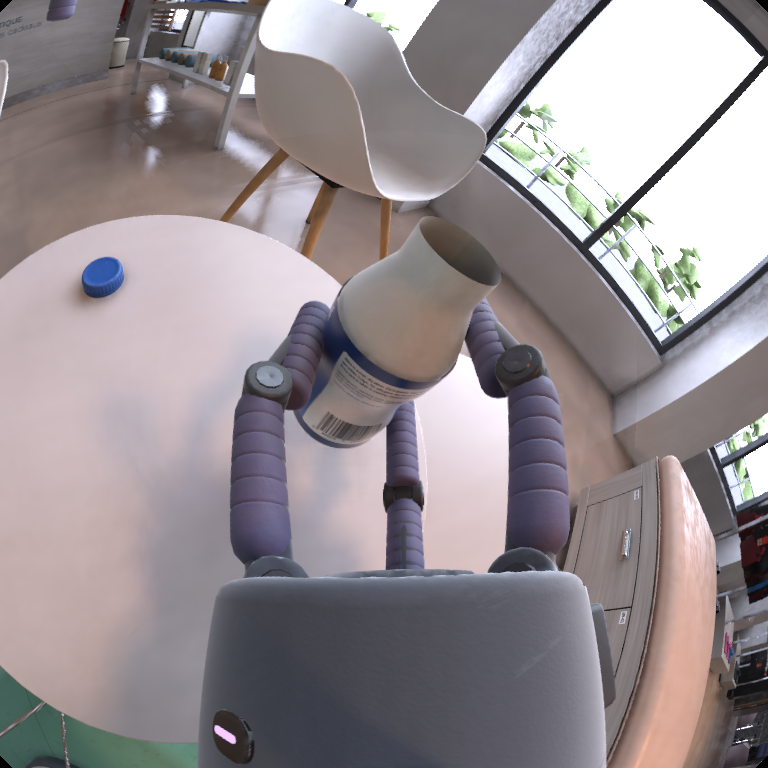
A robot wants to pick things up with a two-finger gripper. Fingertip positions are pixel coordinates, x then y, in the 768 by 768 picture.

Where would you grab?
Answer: [[69, 293], [137, 268]]

